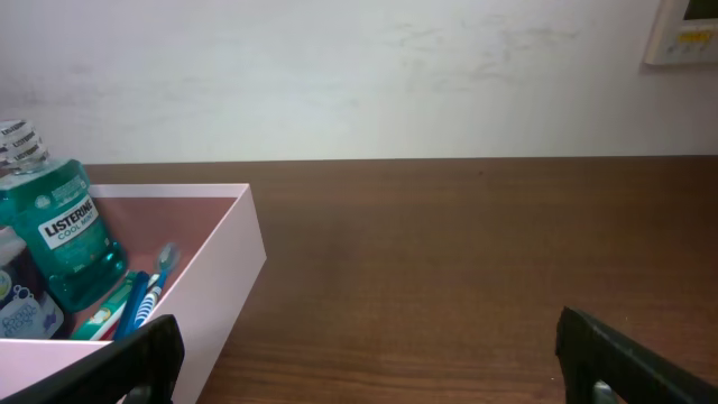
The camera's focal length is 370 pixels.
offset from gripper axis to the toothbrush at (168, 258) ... left 20.5 cm; down 15.0 cm
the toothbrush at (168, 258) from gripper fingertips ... 36.2 cm
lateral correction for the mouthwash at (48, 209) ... left
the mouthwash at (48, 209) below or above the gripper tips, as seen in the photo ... above
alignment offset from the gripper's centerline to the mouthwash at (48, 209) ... left 26.2 cm; down 6.2 cm
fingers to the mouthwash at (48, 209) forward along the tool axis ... 20.1 cm
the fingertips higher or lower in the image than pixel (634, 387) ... higher
